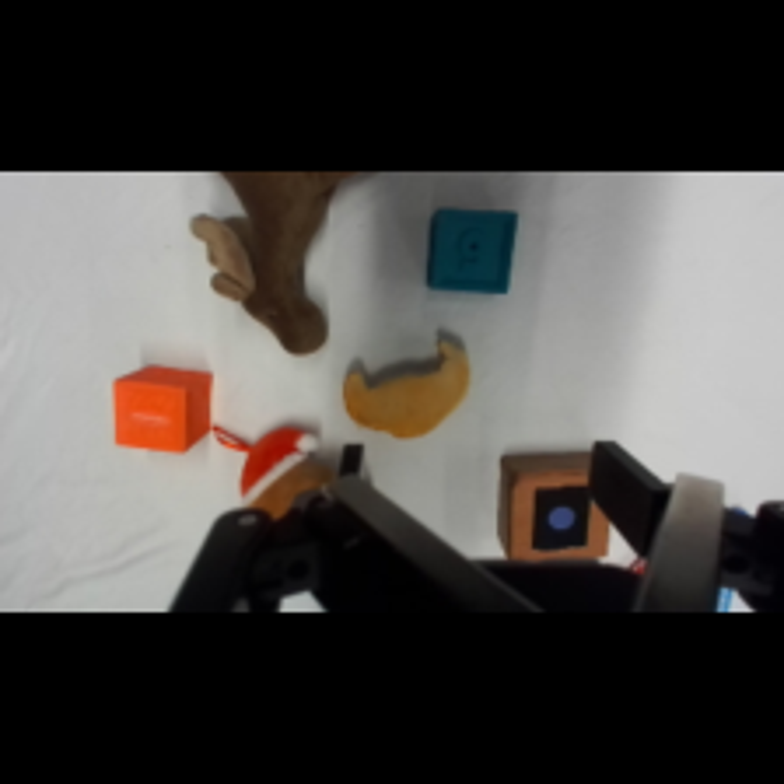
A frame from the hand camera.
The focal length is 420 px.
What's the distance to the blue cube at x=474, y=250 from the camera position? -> 30.4 centimeters
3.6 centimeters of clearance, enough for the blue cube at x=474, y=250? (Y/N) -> N
